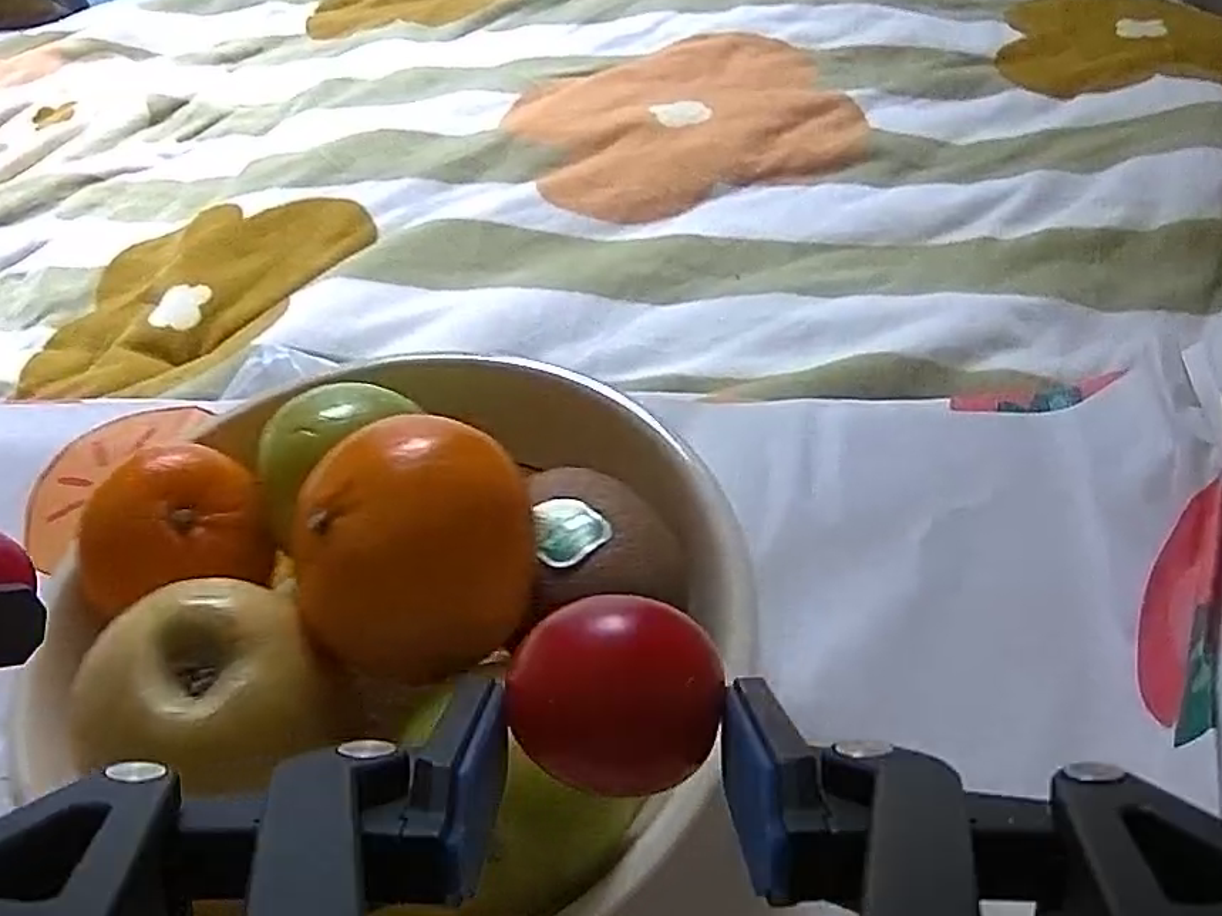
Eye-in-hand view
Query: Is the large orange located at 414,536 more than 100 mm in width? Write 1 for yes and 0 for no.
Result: 0
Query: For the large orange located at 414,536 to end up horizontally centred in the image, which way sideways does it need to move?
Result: right
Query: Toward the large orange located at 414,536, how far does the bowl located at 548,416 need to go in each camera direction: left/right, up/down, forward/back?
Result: 24 mm to the left, then 28 mm down, then 88 mm back
